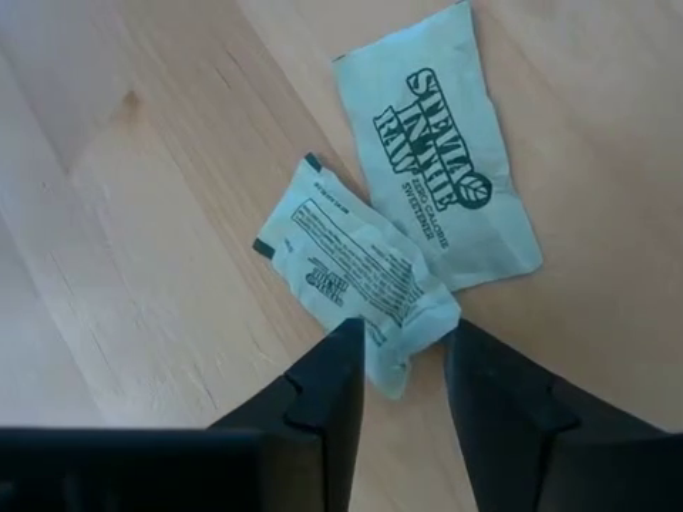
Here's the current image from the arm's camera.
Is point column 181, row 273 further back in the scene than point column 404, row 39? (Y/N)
Y
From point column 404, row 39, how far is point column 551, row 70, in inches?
1.2 inches
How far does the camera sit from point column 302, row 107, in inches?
4.6 inches
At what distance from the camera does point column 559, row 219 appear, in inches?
3.4 inches
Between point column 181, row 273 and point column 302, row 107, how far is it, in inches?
2.6 inches
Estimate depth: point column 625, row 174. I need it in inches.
3.2 inches
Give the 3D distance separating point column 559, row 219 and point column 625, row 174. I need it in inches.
0.5 inches
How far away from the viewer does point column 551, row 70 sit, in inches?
3.4 inches
